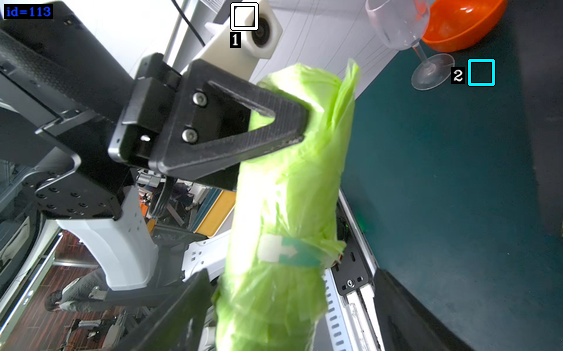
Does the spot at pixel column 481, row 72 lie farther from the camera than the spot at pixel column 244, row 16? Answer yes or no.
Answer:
yes
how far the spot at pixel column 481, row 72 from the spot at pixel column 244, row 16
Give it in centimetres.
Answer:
38.5 centimetres
